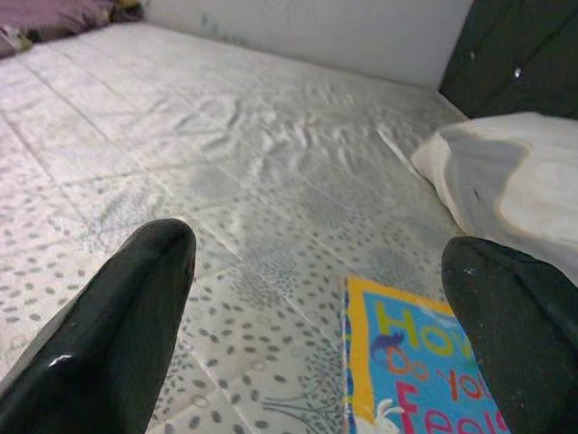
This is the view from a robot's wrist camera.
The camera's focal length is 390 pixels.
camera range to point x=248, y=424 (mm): 255
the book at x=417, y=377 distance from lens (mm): 312
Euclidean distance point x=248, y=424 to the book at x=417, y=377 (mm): 143
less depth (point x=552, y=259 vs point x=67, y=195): point x=552, y=259
